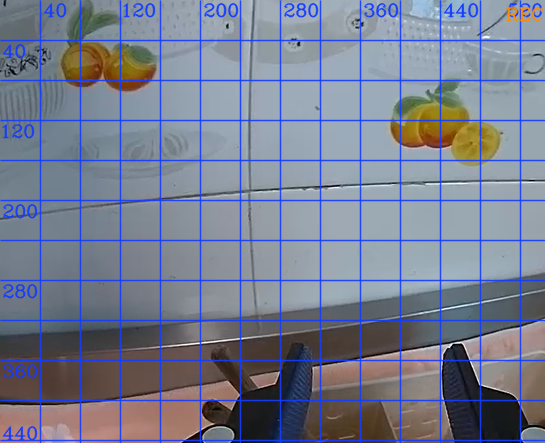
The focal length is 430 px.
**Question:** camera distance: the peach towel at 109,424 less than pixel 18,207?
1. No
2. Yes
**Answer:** 1

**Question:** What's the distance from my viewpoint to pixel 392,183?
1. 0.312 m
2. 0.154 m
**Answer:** 1

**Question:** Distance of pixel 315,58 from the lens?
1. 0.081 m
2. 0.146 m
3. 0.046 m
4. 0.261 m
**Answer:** 4

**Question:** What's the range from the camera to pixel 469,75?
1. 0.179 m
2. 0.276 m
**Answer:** 2

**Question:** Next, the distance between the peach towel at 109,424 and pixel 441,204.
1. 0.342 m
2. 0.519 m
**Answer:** 1

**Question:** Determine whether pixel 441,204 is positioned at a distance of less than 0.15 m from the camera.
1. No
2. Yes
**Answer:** 1

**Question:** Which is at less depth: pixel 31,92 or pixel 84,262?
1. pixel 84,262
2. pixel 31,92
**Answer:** 2

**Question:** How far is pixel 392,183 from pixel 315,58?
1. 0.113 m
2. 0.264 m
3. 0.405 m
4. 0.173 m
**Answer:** 1

